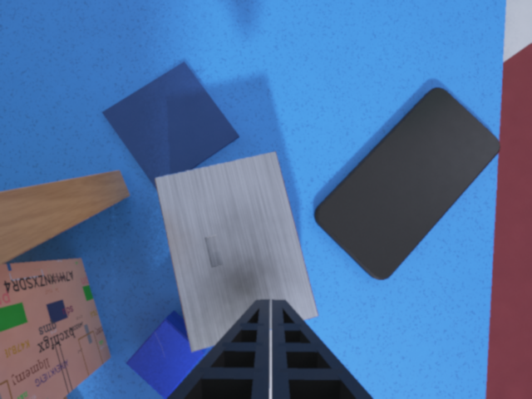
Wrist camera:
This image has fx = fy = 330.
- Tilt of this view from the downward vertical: 9 deg
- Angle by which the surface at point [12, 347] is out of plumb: 0 deg
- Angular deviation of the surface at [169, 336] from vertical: 90 deg
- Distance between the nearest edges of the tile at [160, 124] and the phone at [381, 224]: 3 inches
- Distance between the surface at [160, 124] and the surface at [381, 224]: 7 inches
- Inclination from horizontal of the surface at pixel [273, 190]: 0 deg
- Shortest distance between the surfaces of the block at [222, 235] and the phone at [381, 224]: 1 inch
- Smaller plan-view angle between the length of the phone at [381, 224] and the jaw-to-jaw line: 46 deg
